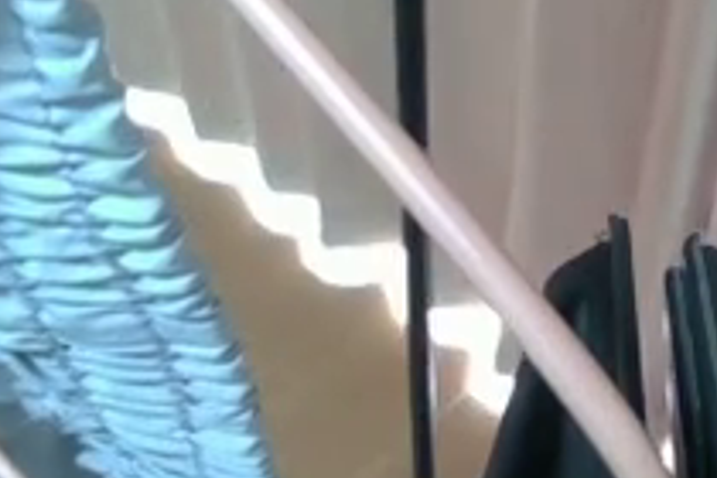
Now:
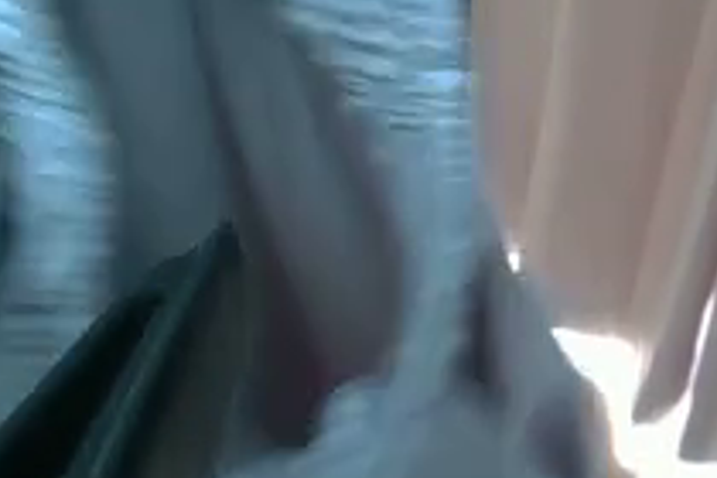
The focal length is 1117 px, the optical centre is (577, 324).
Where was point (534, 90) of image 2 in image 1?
[501, 149]
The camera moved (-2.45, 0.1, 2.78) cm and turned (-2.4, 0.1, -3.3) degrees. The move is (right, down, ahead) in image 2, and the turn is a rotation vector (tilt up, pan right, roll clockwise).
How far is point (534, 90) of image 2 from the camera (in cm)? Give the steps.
Same point in image 1: (501, 149)
Lens distortion: small
Corrected for the turn = (501, 149) rotated by (2.4, -0.1, 3.3) degrees = (510, 97)
Parallax in x = 510 - 534 = -24 px
Pixels from centre = 510 - 577 = -67 px
Depth = (focal length * move right - pixels from centre * move ahead) / parallax = (1117 * (-2.45) - (-67) * 2.78) / (-24) = (-2736.65 - (-186.26)) / (-24) = -2550.39 / (-24) = 106.3 cm
